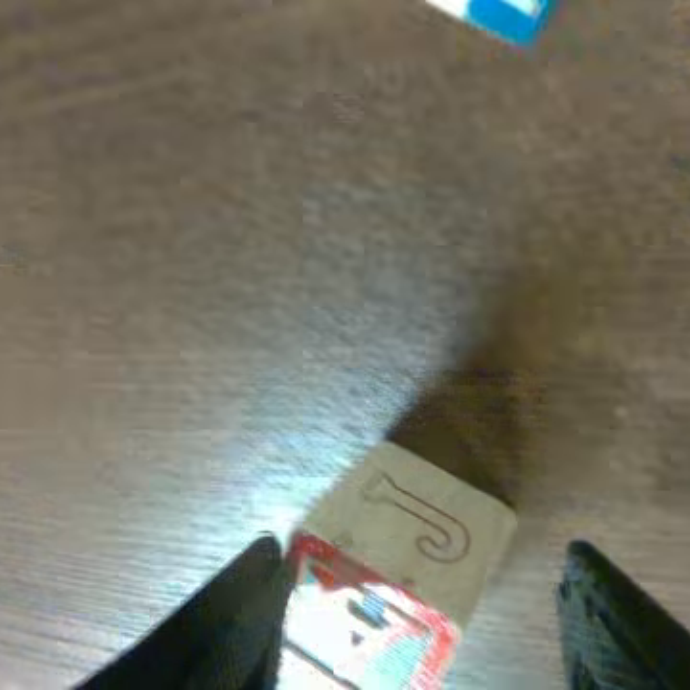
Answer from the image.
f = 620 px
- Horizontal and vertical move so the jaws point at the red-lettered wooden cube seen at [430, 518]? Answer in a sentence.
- Aligning the claw with the red-lettered wooden cube seen at [430, 518] in the gripper's own frame takes 0.2 centimeters to the right and 0.1 centimeters up.
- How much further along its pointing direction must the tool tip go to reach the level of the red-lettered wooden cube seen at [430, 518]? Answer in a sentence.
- The red-lettered wooden cube seen at [430, 518] lies ahead of the gripper tips, along the gripper axis, by 1.1 centimeters.
